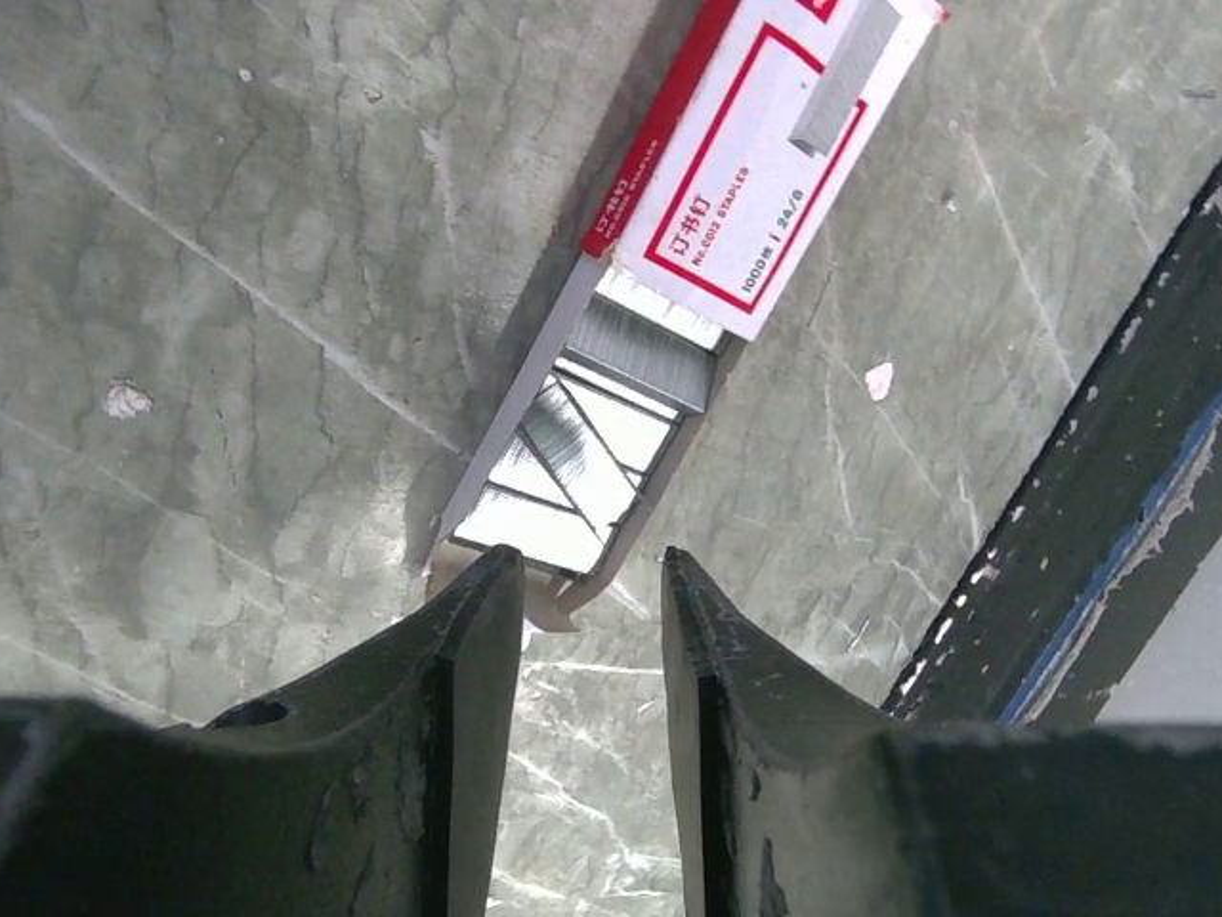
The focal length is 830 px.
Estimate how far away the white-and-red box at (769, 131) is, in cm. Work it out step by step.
Real size ≈ 3.8 cm
Endpoints: (668, 72), (846, 177)
Size in the image = √((846 - 668)² + (177 - 72)²) = 207 px
Distance = focal length · real size / size in the image = 830 · 3.8 / 207 = 15.2 cm
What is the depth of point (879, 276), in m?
0.189
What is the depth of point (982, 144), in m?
0.185
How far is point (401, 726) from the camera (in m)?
0.071
